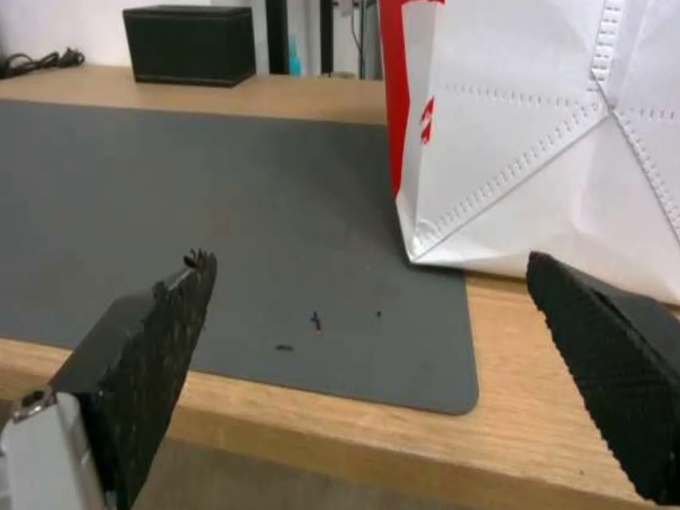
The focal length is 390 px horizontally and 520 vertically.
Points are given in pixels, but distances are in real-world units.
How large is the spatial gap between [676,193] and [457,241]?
0.124 meters

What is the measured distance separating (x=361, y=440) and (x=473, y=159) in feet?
0.482

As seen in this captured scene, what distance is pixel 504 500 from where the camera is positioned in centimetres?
18.2

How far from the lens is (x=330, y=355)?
0.731 feet

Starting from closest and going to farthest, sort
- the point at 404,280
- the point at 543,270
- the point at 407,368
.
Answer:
the point at 543,270 < the point at 407,368 < the point at 404,280

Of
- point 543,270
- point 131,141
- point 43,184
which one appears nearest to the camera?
point 543,270

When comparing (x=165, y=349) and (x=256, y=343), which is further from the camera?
(x=256, y=343)

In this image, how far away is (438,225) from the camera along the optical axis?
26.2 cm

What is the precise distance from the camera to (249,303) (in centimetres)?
25.6

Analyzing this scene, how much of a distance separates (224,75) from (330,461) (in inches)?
24.75

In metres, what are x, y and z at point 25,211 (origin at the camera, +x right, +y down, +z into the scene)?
(-0.289, -0.030, 0.353)

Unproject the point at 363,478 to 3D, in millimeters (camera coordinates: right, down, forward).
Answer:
(12, 86, 194)

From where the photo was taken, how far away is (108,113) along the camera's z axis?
1.872 ft

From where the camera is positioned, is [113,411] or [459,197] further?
[459,197]

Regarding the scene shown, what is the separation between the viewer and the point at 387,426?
0.192 m

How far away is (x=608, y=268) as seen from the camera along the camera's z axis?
239mm

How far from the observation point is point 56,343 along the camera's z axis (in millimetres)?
232

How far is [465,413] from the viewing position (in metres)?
0.196

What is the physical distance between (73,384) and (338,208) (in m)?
0.288

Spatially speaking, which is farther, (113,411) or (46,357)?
(46,357)

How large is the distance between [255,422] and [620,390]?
16.0 centimetres

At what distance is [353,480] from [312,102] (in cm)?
50.2

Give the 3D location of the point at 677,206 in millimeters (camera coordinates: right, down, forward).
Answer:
(198, -21, 219)
